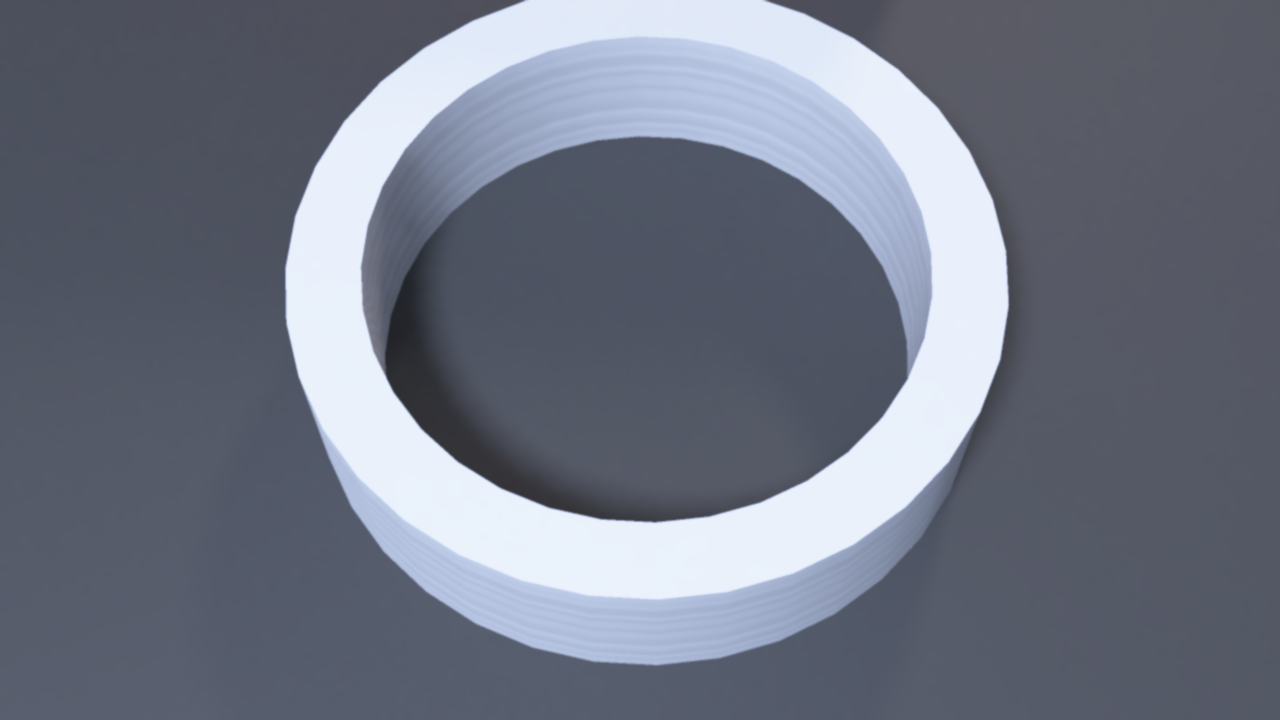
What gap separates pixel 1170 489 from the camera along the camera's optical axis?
23.7 centimetres

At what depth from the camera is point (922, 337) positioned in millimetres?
228

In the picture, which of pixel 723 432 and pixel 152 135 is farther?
pixel 152 135

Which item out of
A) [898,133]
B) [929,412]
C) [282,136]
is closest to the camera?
[929,412]

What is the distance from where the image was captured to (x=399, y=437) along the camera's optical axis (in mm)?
214

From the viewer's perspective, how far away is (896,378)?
0.804 ft

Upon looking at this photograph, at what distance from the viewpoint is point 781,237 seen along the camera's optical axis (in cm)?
25.7

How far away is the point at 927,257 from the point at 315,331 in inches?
3.23

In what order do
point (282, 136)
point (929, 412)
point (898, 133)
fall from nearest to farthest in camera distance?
1. point (929, 412)
2. point (898, 133)
3. point (282, 136)

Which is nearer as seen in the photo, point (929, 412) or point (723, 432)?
point (929, 412)

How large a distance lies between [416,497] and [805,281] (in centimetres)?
7.4

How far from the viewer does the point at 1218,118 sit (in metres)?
0.267

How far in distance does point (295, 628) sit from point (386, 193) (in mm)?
60

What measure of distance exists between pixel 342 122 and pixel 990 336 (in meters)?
0.109

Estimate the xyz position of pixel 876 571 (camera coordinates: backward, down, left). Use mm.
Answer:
(-225, 28, -31)

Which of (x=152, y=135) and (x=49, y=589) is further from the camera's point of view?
(x=152, y=135)

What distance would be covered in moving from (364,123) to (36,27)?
7.4cm

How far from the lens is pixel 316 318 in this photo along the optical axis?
222mm

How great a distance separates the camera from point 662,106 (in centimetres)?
25.9

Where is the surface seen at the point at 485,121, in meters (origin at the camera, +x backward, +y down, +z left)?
(-0.249, -0.035, 0.023)

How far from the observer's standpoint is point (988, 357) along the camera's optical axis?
0.720ft

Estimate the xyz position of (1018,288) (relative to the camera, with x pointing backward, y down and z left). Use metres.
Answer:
(-0.252, -0.011, -0.056)
